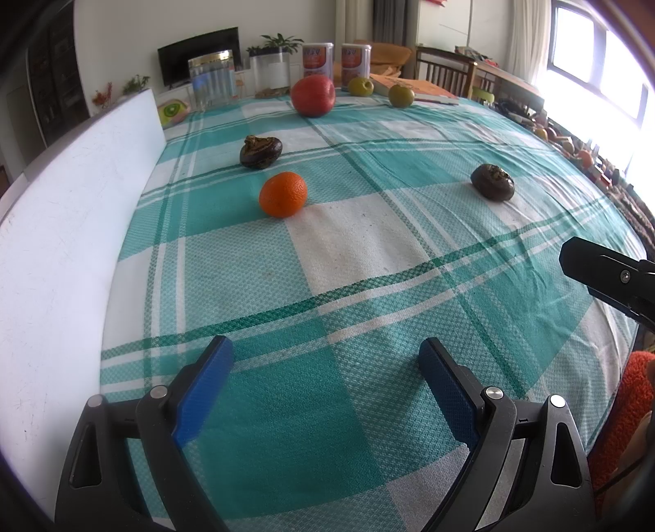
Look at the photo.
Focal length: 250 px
Looking at this photo, what's the depth of pixel 161,90?

about 174.8 centimeters

At what distance from the camera does pixel 157,255 appear?

about 15.4 centimeters

Distance from pixel 354,267 to pixel 179,116?

about 46.2 centimeters

Checking: how far is pixel 354,267 from my camera right now?

about 14.7 centimeters

What is the direct line distance between pixel 434,145 and pixel 161,90?

about 297.8 centimeters

Pixel 179,116 closer than pixel 485,286? Yes or no?

no

